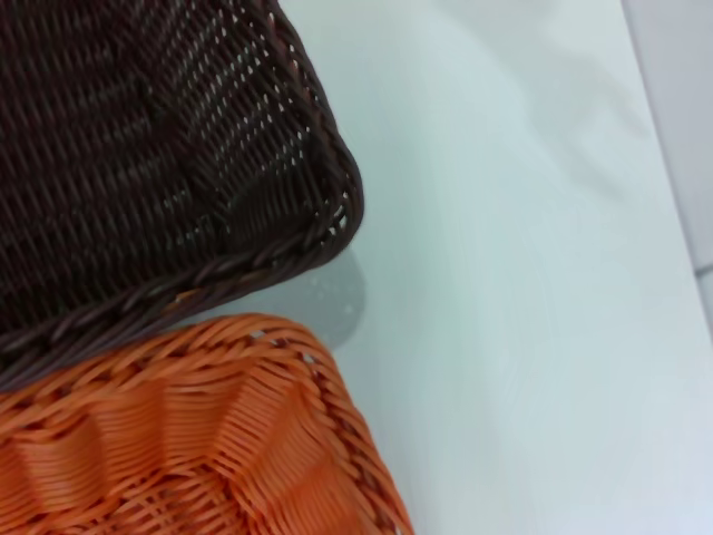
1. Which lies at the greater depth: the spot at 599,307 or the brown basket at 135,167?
the spot at 599,307
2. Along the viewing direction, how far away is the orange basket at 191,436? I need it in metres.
approx. 0.289 metres
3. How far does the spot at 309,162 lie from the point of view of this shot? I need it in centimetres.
approx. 29.3 centimetres
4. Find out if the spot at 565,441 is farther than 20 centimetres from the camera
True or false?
true
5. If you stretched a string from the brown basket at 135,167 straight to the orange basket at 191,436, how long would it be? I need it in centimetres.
approx. 14.5 centimetres
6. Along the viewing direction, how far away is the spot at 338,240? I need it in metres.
approx. 0.266 metres
